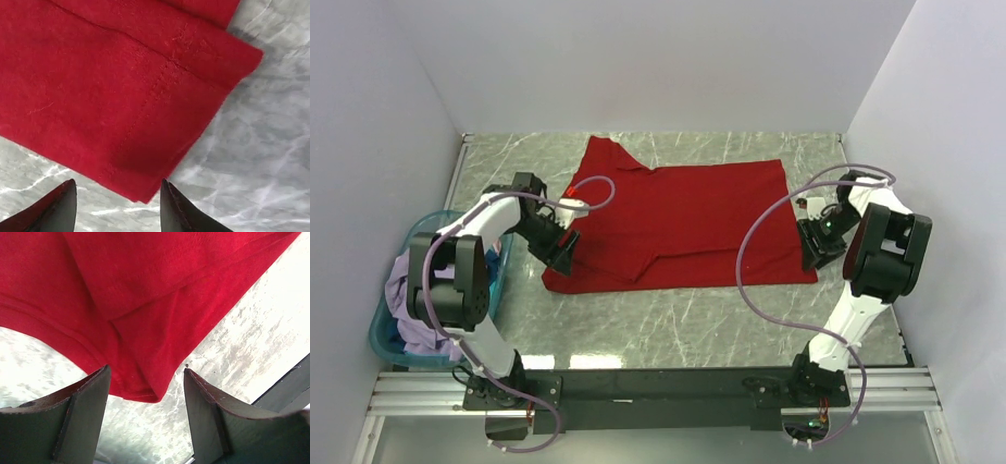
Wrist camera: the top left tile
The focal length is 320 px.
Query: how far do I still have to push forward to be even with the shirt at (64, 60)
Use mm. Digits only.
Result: 34
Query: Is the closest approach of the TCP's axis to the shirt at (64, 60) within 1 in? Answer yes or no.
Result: no
